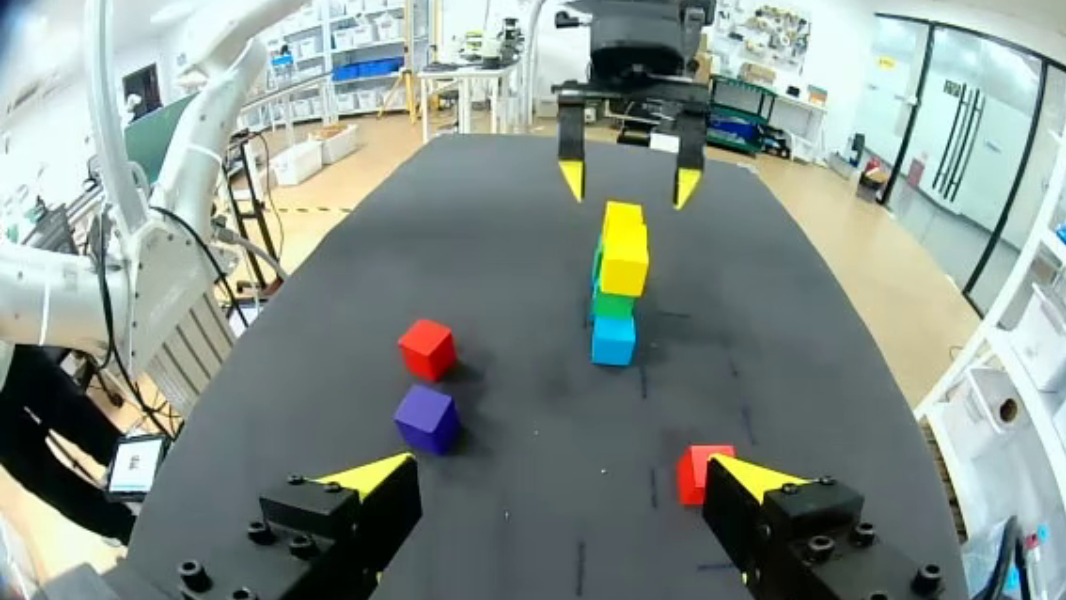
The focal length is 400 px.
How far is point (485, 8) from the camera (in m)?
3.109
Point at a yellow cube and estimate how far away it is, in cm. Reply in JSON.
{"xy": [625, 258], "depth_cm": 27.2}
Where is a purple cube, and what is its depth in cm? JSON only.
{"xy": [427, 420], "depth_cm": 22.6}
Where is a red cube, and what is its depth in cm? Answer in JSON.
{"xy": [427, 345], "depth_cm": 27.3}
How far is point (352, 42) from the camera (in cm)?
306.9
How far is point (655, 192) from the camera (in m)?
0.587
